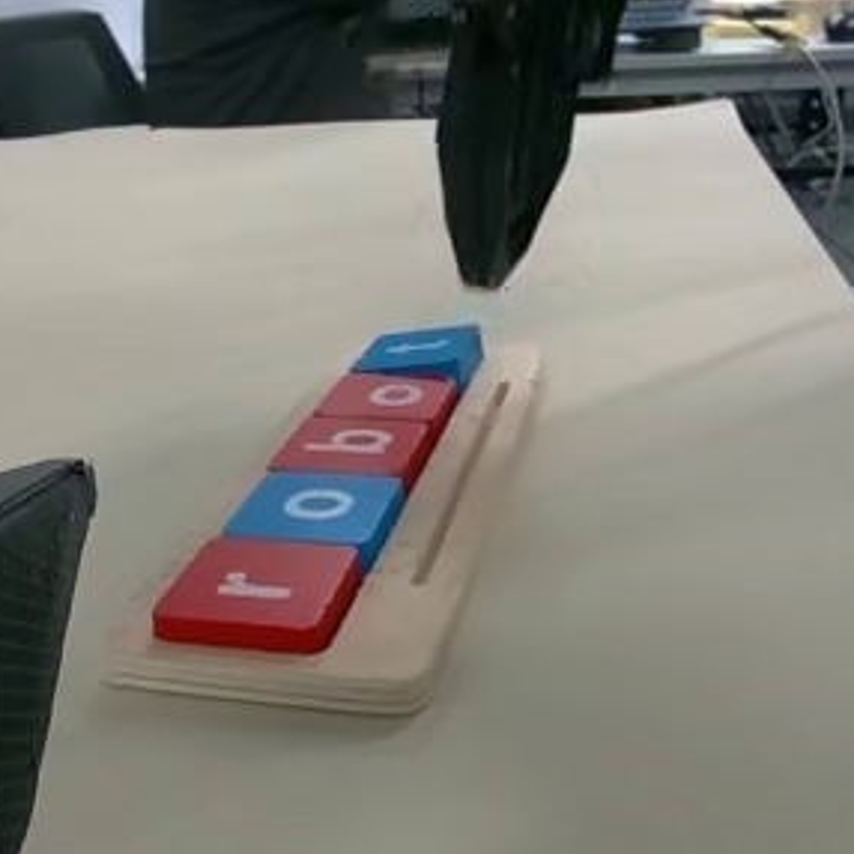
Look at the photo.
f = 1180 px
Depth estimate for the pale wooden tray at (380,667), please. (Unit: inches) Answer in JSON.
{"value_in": 7.4}
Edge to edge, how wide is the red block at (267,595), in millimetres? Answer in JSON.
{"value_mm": 32}
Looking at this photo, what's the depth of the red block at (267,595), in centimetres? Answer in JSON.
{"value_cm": 19.7}
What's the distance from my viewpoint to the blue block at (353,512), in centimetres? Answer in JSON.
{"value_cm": 22.2}
